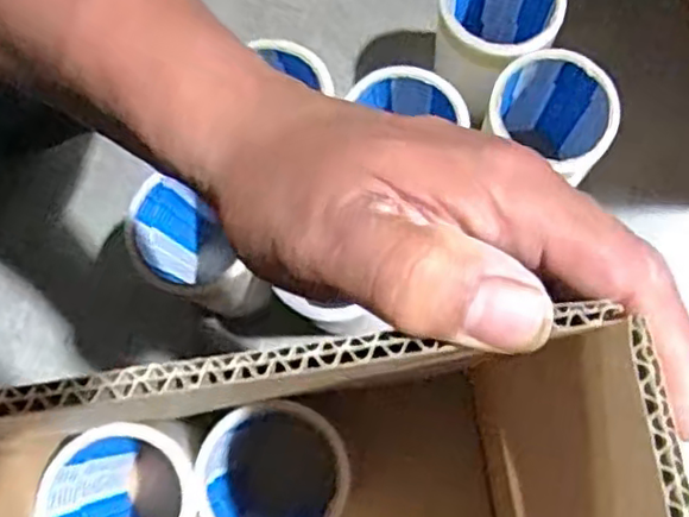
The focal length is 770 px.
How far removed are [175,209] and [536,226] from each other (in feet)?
1.40

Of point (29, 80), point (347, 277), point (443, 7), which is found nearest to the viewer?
point (347, 277)

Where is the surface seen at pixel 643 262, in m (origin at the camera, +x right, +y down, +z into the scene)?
(0.073, 0.001, 0.183)

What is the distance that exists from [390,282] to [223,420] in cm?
33.5

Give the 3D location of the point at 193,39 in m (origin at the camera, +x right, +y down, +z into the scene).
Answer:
(-0.044, -0.065, 0.229)

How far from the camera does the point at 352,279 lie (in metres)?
0.17

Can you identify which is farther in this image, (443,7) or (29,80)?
(443,7)

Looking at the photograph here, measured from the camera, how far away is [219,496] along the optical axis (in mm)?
497

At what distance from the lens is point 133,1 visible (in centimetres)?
23.2

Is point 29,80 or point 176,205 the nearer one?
point 29,80

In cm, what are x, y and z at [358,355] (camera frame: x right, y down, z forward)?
(0.3, 2.2, 17.6)

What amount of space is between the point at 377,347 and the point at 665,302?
72mm

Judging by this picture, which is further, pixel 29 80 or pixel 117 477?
pixel 117 477

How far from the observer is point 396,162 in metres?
0.18

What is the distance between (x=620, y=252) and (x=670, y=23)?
554 mm

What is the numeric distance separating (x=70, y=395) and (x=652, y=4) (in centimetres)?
63.4

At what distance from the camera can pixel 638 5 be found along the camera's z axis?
66.1 centimetres

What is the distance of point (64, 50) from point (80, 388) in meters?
0.11

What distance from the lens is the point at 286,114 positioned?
0.702ft

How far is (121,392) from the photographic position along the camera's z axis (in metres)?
0.18

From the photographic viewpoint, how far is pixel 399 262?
16.4cm

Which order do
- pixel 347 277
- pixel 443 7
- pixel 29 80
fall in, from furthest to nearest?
pixel 443 7, pixel 29 80, pixel 347 277

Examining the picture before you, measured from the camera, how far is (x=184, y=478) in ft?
1.57
